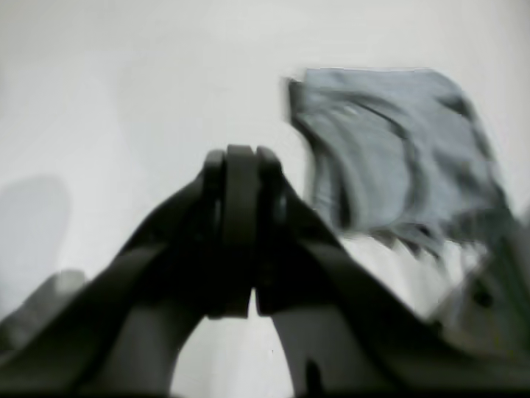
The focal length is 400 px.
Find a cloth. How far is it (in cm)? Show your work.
Location: (407, 188)
Opposite edges: (378, 71), (420, 248)
Size in pixels = √((420 - 378)² + (248 - 71)²) = 182 px
Actual size ≈ 20.0 cm
Depth = focal length × actual size / size in pixels = 400 × 20.0 / 182 = 44.0 cm
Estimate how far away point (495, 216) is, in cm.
50.9
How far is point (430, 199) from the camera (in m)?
0.429
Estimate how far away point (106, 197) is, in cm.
26.1
